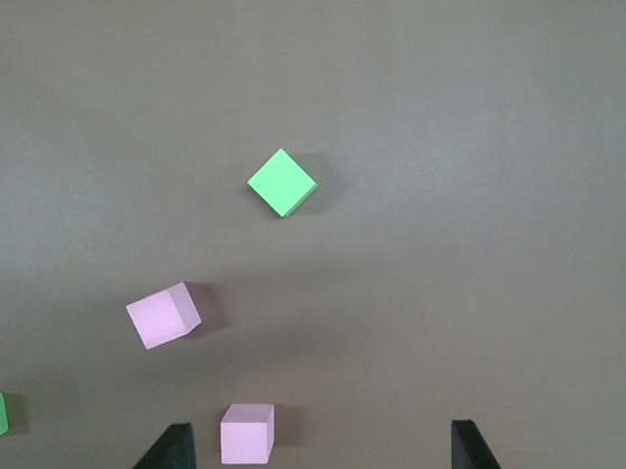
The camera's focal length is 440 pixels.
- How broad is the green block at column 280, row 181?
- ~66 millimetres.
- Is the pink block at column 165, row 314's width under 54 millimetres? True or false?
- False.
